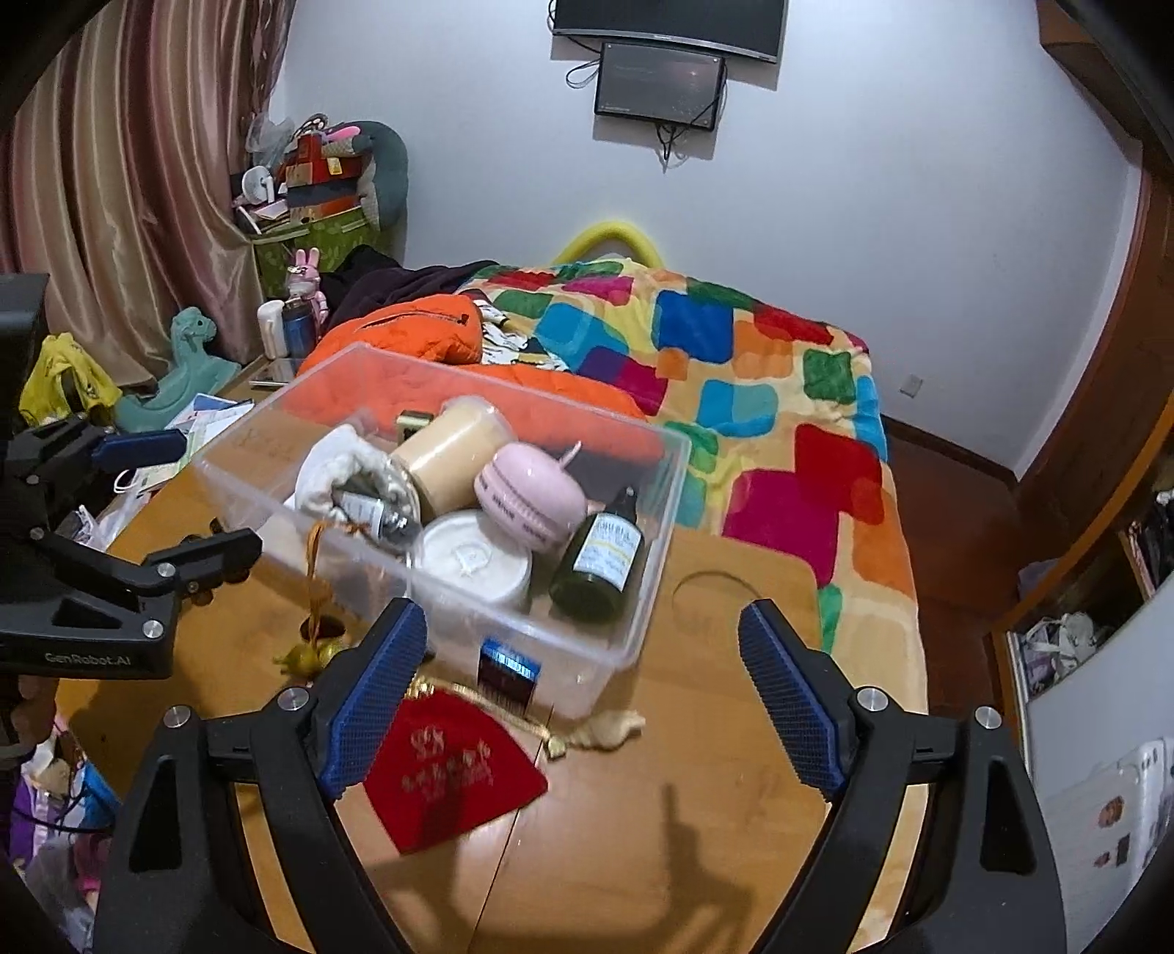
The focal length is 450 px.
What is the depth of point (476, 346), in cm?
47.3
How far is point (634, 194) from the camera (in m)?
1.330
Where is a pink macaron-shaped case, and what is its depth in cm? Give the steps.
Pixel: (529, 489)
Endpoints: (477, 496), (585, 496)
Size in pixels = 585 - 477 = 108 px
True size ≈ 5.5 cm
Depth = focal length · true size / size in pixels = 450 · 5.5 / 108 = 22.9 cm
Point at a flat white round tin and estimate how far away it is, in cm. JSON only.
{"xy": [474, 566], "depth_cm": 22.4}
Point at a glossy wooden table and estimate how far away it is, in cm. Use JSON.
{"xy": [720, 823], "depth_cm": 16.7}
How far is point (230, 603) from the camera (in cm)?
20.7
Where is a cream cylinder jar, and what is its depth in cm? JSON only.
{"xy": [452, 452], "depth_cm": 25.1}
